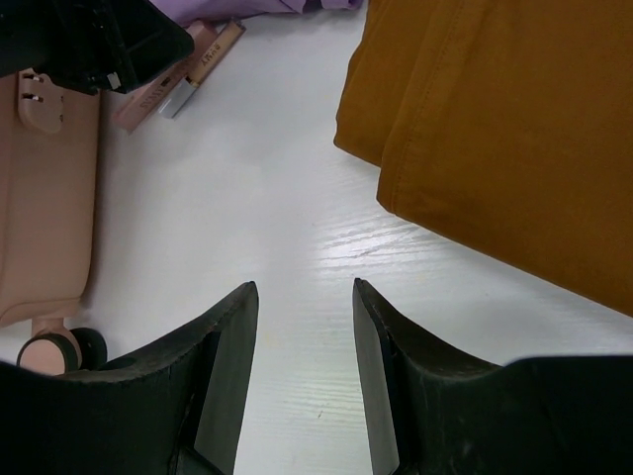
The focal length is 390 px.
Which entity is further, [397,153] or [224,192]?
[224,192]

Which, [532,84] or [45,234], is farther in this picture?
[45,234]

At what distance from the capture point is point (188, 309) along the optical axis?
331 mm

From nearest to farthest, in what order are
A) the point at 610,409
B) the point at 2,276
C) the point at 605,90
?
the point at 610,409, the point at 605,90, the point at 2,276

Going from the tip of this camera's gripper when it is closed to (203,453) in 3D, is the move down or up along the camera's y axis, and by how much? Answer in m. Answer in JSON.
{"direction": "down", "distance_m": 0.026}

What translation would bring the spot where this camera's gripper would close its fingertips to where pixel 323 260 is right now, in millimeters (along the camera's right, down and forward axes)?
(9, -5, 125)

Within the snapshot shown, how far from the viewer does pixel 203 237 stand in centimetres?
32.9

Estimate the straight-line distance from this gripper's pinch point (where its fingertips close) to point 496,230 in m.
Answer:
0.099

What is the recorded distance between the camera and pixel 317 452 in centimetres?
26.5

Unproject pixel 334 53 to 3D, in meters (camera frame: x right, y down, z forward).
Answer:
(0.012, -0.134, 0.280)

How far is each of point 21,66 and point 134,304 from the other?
0.705ft

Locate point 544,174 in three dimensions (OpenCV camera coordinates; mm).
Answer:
(101, -29, 173)

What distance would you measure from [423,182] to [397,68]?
0.063m

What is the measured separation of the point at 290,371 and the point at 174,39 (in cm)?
25.8

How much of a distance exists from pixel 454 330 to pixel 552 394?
21.2 cm

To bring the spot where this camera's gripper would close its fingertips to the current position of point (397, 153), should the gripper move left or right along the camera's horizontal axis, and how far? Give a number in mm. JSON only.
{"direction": "right", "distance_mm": 45}

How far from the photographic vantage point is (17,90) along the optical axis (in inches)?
11.76

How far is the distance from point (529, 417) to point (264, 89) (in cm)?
31.1

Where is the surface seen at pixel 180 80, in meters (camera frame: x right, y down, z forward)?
(-0.119, -0.138, 0.335)

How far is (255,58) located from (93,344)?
0.984ft

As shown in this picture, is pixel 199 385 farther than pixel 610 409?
Yes

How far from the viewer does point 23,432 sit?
38mm

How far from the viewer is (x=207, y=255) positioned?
0.325 m

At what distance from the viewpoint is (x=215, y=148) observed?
328 mm

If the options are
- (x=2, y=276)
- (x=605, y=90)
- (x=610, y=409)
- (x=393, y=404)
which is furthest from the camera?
(x=2, y=276)

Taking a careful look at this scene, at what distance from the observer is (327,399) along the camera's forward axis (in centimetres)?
26.5

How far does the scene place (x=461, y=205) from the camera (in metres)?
0.191
